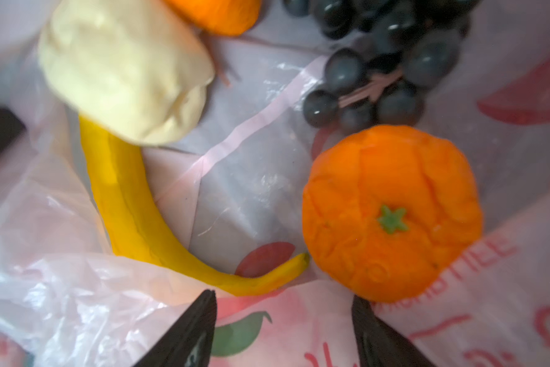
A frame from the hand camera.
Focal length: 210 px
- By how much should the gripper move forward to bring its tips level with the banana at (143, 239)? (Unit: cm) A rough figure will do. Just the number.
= 3
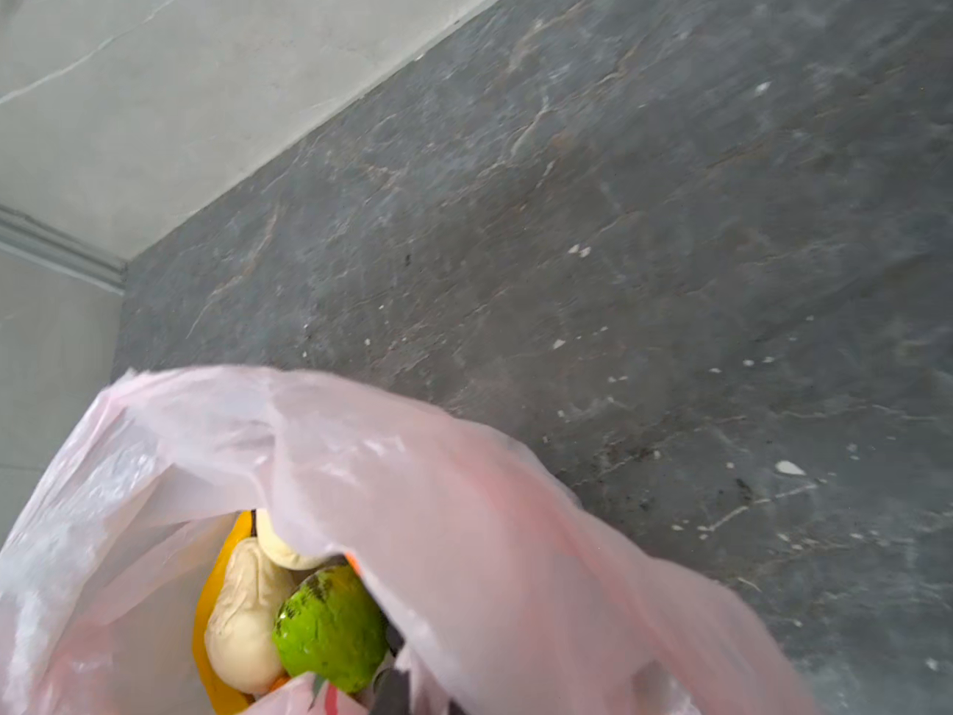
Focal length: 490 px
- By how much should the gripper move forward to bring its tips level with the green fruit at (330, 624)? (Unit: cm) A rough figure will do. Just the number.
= 13
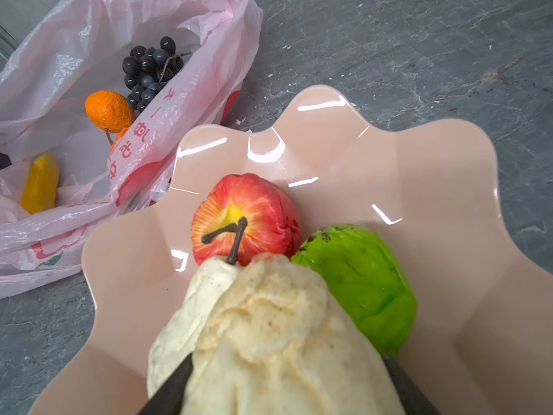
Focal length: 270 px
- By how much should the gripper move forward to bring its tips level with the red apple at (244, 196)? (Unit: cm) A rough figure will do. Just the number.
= 7
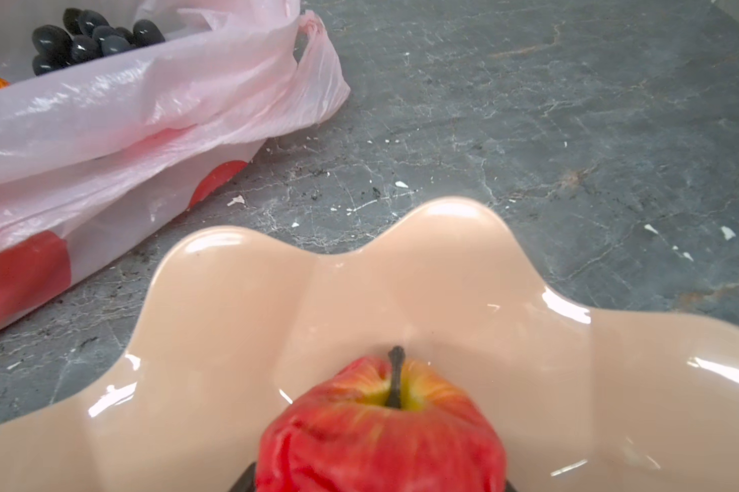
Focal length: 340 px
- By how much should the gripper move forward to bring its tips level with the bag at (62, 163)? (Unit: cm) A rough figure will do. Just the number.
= 8
